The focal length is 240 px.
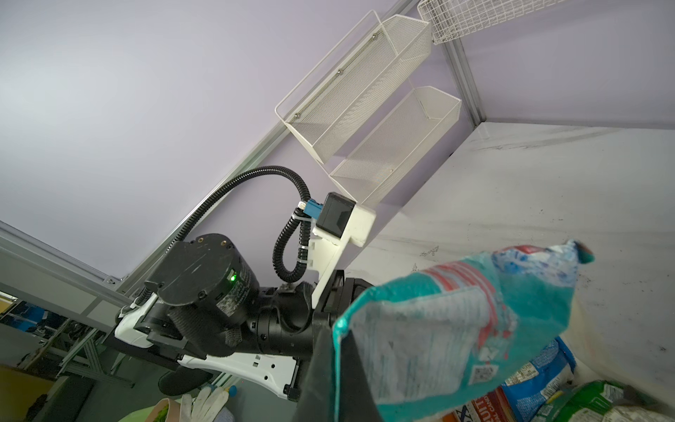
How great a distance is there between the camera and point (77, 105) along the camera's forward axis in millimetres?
435

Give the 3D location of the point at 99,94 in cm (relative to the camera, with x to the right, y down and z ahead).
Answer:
(-43.8, -19.1, 44.1)

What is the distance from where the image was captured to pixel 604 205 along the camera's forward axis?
406 mm

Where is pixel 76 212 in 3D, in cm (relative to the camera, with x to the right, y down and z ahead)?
(-52.8, 1.7, 48.5)

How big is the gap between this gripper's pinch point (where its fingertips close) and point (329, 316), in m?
0.089

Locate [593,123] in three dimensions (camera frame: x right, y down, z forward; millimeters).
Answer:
(582, -168, 528)

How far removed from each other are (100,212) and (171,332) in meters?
0.453

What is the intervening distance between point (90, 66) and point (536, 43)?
0.888 metres

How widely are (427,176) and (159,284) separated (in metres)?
0.731

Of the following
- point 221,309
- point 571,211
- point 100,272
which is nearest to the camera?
point 221,309

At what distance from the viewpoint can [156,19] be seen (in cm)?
43.7

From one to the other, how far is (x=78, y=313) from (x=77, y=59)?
716mm

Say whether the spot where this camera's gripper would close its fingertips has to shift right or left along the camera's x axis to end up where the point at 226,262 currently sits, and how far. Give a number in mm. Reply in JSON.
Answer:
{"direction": "left", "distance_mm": 75}

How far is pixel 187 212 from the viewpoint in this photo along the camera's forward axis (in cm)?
55.6

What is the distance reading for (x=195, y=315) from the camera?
162mm

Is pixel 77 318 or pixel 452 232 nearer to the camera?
pixel 452 232

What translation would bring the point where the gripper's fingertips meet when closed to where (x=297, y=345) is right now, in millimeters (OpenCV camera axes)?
(-30, 62, 106)

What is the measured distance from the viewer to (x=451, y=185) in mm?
656

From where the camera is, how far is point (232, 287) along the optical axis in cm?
17.1

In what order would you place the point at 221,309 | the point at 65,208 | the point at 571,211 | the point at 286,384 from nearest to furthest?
the point at 221,309 → the point at 286,384 → the point at 571,211 → the point at 65,208

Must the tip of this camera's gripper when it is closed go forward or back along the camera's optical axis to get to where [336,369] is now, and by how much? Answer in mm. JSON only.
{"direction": "back", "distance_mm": 23}

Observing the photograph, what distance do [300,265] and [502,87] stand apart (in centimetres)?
74.2

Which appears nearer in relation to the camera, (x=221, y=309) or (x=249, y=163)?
(x=221, y=309)

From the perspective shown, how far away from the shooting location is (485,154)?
2.116 feet

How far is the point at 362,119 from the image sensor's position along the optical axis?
0.494 metres

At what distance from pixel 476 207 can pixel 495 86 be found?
1.131 ft
